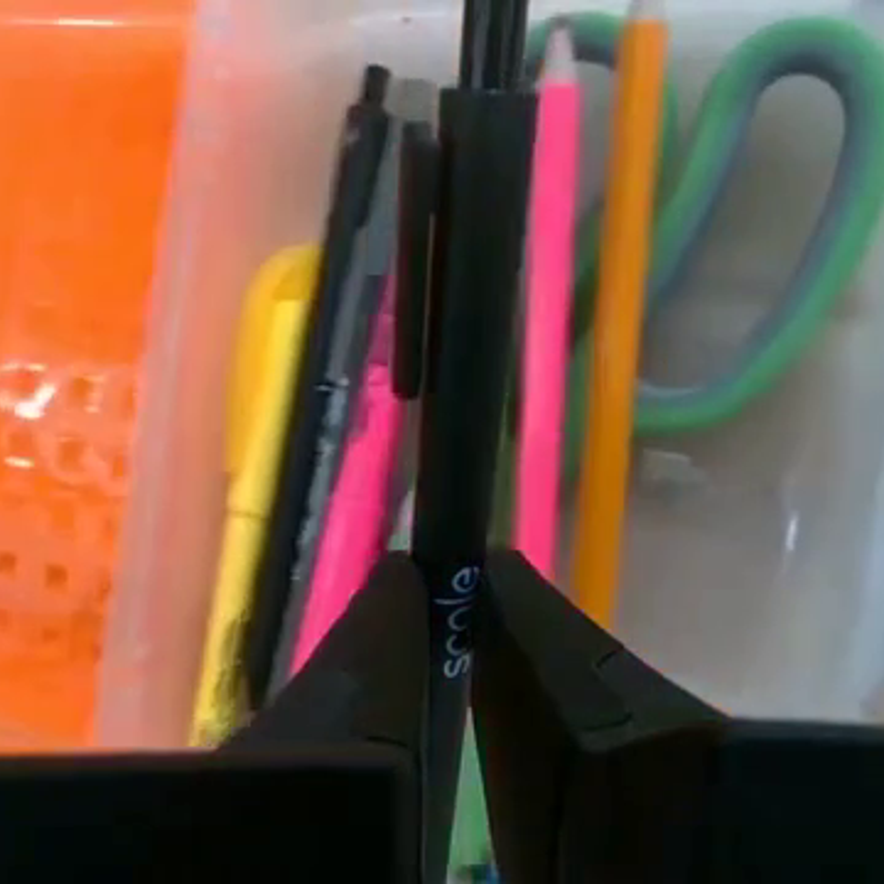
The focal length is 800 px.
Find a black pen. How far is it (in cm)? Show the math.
Location: (367, 124)
Endpoints: (247, 692), (379, 67)
Apparent size = √((379 - 247)² + (692 - 67)²) = 639 px
Physical size ≈ 14.2 cm
Depth = focal length · physical size / apparent size = 800 · 14.2 / 639 = 17.8 cm
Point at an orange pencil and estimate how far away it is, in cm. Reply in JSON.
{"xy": [612, 345], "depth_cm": 13.9}
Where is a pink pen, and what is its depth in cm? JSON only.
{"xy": [553, 200], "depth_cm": 13.9}
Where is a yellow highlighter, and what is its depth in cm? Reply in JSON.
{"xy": [276, 317], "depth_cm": 17.7}
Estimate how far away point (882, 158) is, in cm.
12.5
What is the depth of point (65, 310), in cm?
21.4
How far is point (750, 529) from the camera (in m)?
0.141
